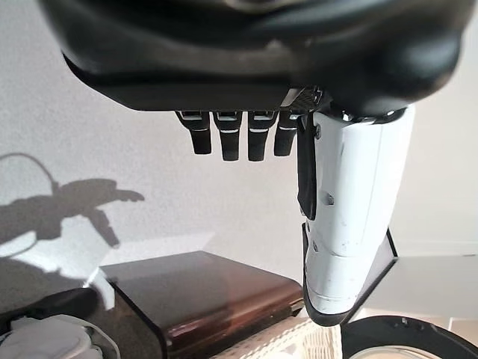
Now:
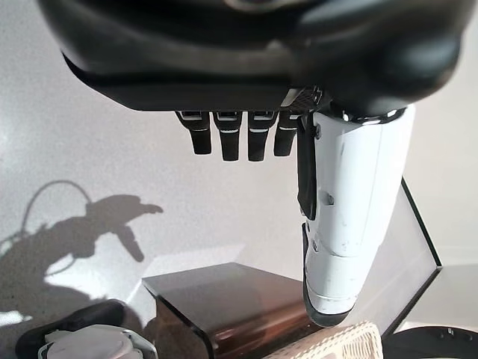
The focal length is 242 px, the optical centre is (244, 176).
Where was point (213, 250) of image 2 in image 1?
[181, 238]
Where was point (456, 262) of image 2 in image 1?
[411, 255]
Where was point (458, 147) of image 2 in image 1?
[422, 148]
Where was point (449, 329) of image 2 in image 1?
[403, 318]
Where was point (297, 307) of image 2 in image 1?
[262, 297]
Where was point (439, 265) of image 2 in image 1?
[395, 256]
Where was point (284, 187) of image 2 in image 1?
[257, 177]
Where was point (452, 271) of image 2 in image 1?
[409, 262]
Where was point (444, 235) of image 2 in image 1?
[403, 229]
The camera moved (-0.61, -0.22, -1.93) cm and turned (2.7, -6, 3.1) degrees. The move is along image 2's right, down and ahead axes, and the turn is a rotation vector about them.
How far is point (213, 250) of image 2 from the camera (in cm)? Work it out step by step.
Same point in image 1: (181, 238)
Lens distortion: small
Without the rotation = (181, 238) rotated by (-2.7, 6, -3.1) degrees = (210, 252)
Disparity in x = 210 - 213 = -3 px, too small to triangulate
Estimated depth: about 71.5 cm
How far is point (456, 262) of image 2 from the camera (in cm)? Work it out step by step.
Same point in image 1: (411, 255)
Lens distortion: small
Without the rotation = (411, 255) rotated by (-2.7, 6, -3.1) degrees = (460, 264)
Disparity in x = 460 - 456 = 4 px, too small to triangulate
Estimated depth: about 140.0 cm
